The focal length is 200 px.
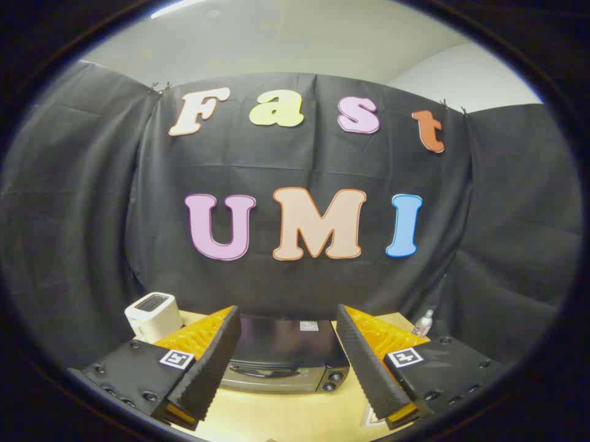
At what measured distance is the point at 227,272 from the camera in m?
0.759

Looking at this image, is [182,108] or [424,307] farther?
[424,307]

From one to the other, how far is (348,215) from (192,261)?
67.2cm

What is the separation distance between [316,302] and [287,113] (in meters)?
0.919

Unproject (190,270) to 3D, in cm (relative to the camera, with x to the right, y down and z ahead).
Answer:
(-44.5, 23.8, 75.4)

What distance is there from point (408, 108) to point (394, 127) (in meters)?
0.203

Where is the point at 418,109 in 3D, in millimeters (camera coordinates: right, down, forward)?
(637, -675, 739)

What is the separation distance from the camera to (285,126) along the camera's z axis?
2.424 ft

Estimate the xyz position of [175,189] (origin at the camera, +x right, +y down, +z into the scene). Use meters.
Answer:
(-0.506, -0.156, 0.740)

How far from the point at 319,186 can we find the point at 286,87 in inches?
22.74

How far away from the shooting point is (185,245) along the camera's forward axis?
748 millimetres

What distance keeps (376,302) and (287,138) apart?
0.899m

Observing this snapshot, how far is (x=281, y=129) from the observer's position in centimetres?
73.9

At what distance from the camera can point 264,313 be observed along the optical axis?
0.776m

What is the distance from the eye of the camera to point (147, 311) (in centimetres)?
47.1

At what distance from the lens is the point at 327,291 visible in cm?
77.6

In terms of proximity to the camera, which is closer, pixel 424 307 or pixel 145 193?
pixel 145 193

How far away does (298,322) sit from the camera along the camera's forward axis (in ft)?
1.674

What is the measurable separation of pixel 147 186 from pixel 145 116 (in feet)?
1.554

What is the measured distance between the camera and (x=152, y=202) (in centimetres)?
73.5

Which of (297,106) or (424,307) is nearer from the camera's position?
(297,106)
